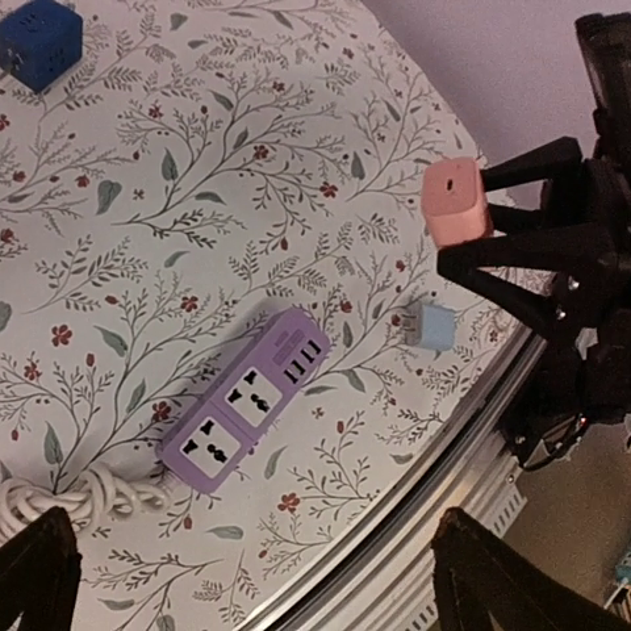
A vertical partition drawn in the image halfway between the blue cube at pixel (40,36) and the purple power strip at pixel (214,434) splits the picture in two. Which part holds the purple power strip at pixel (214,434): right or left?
right
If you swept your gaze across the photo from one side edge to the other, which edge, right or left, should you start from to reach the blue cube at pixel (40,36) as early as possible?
left
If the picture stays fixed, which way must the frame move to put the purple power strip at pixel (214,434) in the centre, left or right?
left
